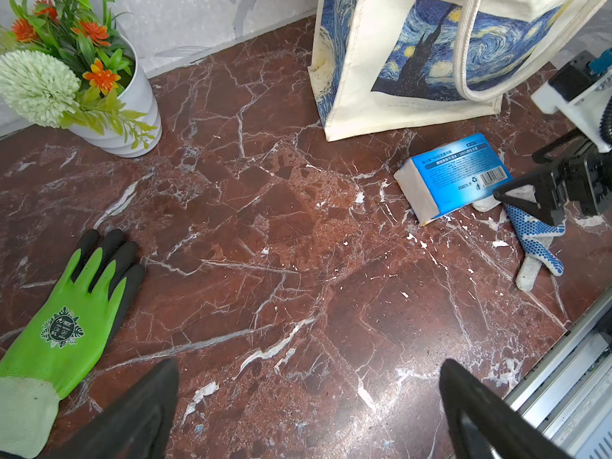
[request] If the end effector travels 30 cm straight along where it's pointed, does it stop short of the green glove?
A) No
B) Yes
[reply] A)
[request] So is the green glove left of the fingers, or right of them?
A) left
B) right
[reply] A)
